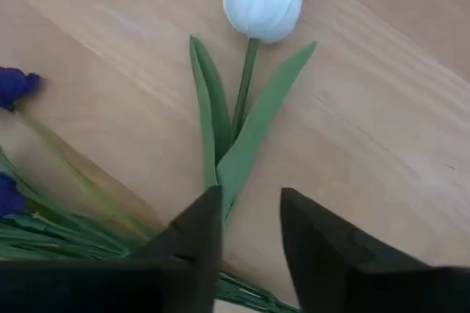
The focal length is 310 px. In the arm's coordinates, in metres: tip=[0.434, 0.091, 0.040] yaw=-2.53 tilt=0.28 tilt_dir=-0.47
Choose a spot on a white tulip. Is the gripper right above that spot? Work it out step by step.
White tulip: at (265, 4)
Going straight down, the gripper lands at: (257, 170)
Offset right in the picture ≈ 0.003 m
Offset up in the picture ≈ 0.074 m
Picture right, in the arm's axes = (cos(yaw), sin(yaw)) = (cos(-2.53), sin(-2.53)) = (-0.819, -0.574)
Picture up, in the arm's axes = (-sin(yaw), cos(yaw)) = (0.574, -0.819)
Move = offset right × picture right + offset up × picture up = 0.003 × (-0.819, -0.574) + 0.074 × (0.574, -0.819) = (0.040, -0.062) m
Goal = tip + move = (0.434, 0.091) + (0.040, -0.062) = (0.474, 0.029) m
Length of the move = √(0.040² + (-0.062)²) = 0.074 m
Lined up (within 0.02 m)? 0.074 ≥ 0.02, so no
